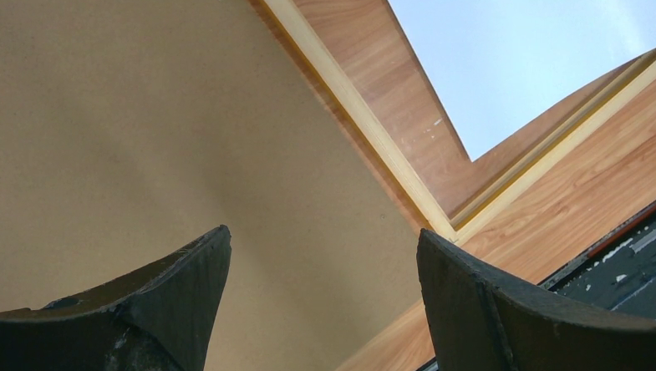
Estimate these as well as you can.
Input: What's the distance from my viewpoint to the point at [429, 180] (inches)?
Output: 13
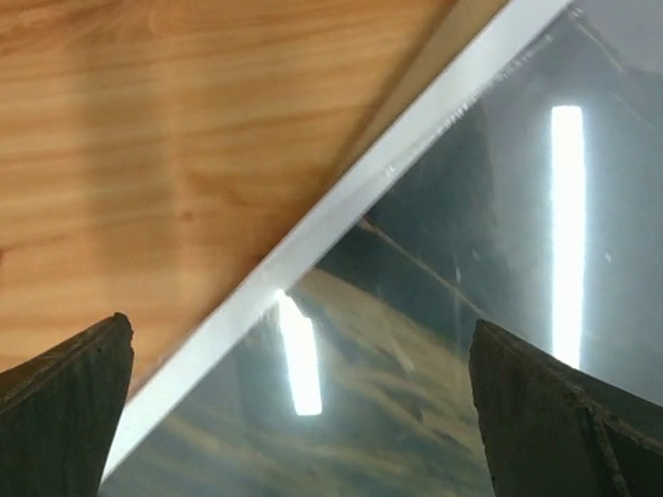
Input: What's the distance from my viewpoint to the point at [37, 281] (inches)?
Output: 8
